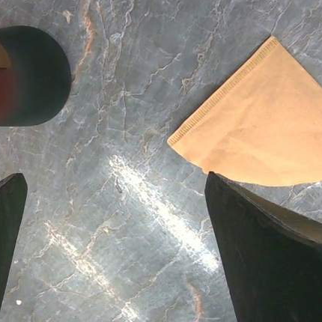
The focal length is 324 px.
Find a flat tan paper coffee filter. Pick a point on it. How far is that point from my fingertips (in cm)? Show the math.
Where the fingertips would meet: pixel (115, 181), depth ~ 14.9 cm
Flat tan paper coffee filter: pixel (276, 131), depth ~ 25.4 cm
Forward = object depth - fingertip depth = 25.4 - 14.9 = 10.5 cm
Right of the fingertips ~ 12.6 cm
Down from the fingertips ~ -2.7 cm
Distance = sqrt(forward**2 + right**2 + down**2) = sqrt(10.5**2 + 12.6**2 + (-2.7)**2) = 16.6 cm
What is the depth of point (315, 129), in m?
0.25
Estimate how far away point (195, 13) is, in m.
0.25
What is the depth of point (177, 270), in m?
0.31
